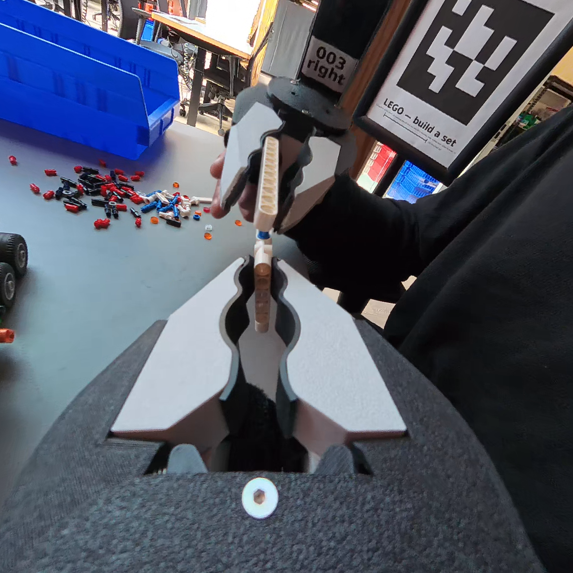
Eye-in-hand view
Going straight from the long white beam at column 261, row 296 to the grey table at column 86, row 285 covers 17 cm.
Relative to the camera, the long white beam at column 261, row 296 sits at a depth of 13 cm.
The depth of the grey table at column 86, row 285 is 22 cm.
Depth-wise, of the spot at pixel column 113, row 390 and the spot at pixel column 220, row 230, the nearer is the spot at pixel column 113, row 390.
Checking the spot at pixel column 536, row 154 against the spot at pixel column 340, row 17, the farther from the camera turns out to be the spot at pixel column 536, row 154.
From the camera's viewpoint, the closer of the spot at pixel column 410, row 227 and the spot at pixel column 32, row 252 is the spot at pixel column 32, row 252.
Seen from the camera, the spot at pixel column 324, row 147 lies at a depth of 22 cm.
